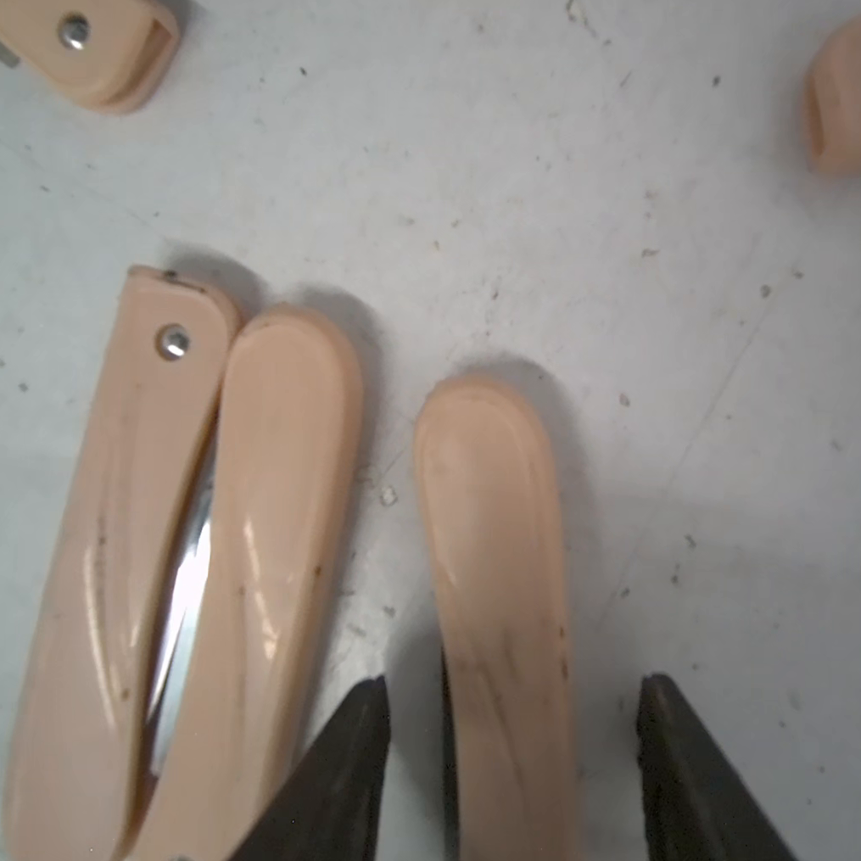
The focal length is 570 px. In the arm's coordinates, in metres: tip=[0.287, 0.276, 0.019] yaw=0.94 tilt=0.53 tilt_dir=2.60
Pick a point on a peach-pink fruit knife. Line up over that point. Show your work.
Peach-pink fruit knife: at (495, 543)
Where the gripper would land: (517, 708)
Gap right in the image: about -0.004 m
Gap up in the image: about 0.027 m
Image right, in the arm's axes = (cos(yaw), sin(yaw)) = (cos(0.94), sin(0.94)) = (0.590, 0.808)
Image up, in the arm's axes = (-sin(yaw), cos(yaw)) = (-0.808, 0.590)
Move = gap right * image right + gap up * image up = -0.004 * (0.590, 0.808) + 0.027 * (-0.808, 0.590) = (-0.024, 0.013) m
Target = tip + move = (0.287, 0.276) + (-0.024, 0.013) = (0.263, 0.289) m
Length of the move = sqrt((-0.024)^2 + 0.013^2) = 0.027 m
Lined up before the move (within 0.02 m)? 0.027 >= 0.02, so no
